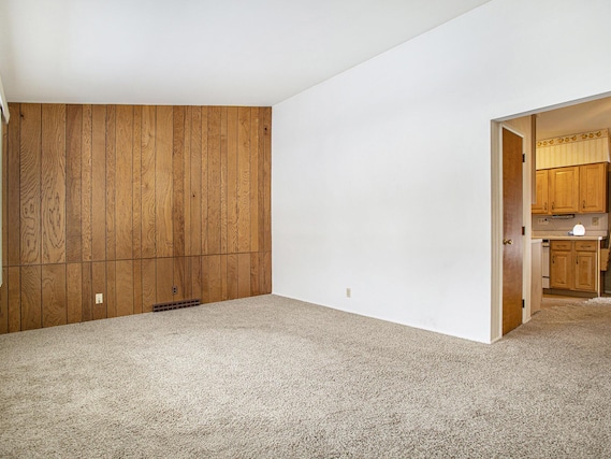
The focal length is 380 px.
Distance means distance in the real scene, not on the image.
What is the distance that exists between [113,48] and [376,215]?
297 centimetres

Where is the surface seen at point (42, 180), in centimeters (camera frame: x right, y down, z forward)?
(-291, -55, 430)

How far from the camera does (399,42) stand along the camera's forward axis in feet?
12.5

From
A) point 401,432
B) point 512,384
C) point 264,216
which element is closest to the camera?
point 401,432

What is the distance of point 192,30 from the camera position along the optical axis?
321 cm

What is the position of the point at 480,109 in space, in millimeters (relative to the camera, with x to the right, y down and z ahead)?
(1530, -1050, 3262)

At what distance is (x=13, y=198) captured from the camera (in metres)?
4.16

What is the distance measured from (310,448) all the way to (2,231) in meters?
4.10

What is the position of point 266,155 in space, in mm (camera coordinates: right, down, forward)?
(-579, -1117, 5741)

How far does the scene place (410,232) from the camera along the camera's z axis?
3.84 m

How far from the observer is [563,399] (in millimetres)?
2181

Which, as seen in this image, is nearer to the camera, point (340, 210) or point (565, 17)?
point (565, 17)

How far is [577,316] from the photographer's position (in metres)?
4.27

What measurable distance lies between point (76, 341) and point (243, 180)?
9.46 ft

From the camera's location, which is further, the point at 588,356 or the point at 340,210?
the point at 340,210

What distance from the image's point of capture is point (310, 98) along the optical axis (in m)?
5.11

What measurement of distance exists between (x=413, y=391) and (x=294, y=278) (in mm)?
3196

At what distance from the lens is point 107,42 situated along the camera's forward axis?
3.24m

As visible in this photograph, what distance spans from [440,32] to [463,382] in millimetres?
3052

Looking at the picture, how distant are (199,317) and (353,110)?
3.03 m

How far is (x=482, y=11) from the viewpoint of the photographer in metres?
3.20

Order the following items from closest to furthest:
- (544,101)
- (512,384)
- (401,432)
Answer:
(401,432) → (512,384) → (544,101)
